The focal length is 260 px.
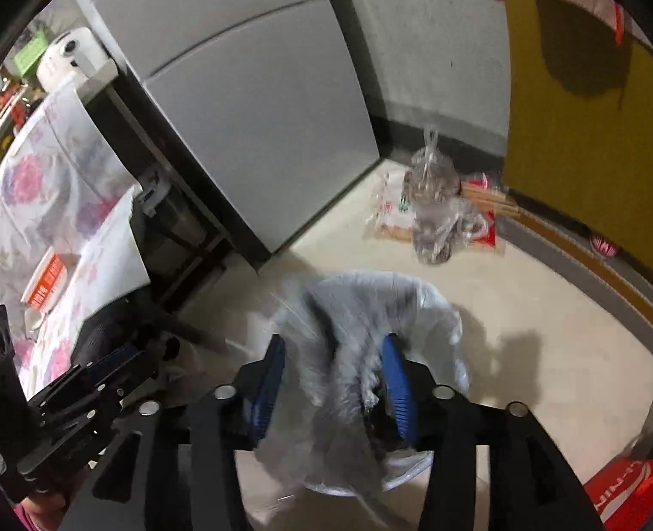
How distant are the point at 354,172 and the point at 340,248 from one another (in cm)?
28.4

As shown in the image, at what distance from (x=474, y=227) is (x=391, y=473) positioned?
1.840 feet

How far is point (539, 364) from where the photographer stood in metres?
0.386

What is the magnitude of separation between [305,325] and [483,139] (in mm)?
681

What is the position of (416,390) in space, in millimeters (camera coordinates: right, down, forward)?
(29, 41, 75)

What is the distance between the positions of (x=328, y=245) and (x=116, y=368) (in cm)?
65.4

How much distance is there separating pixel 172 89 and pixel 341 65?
446 mm

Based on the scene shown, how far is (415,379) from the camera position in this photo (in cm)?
8.2

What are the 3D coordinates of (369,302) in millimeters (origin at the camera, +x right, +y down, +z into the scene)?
(60, 51, 360)

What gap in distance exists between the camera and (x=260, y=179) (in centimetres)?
61.7

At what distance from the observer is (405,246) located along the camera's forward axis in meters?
0.661

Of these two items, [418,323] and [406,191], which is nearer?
[418,323]

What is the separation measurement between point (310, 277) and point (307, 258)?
0.065m

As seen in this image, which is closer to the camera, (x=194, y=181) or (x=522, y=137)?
(x=522, y=137)

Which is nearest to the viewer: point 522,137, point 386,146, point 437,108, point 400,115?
point 522,137

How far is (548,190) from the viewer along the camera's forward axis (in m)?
0.471

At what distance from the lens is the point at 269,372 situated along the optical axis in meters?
0.090

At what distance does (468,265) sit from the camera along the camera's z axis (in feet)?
1.878

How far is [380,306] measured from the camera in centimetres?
35.4

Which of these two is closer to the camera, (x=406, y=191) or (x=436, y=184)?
(x=436, y=184)

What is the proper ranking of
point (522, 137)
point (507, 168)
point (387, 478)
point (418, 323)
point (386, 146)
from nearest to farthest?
1. point (387, 478)
2. point (418, 323)
3. point (522, 137)
4. point (507, 168)
5. point (386, 146)

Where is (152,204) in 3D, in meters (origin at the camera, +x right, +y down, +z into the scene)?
(-0.484, -0.174, 0.604)

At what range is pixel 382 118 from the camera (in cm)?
81.0
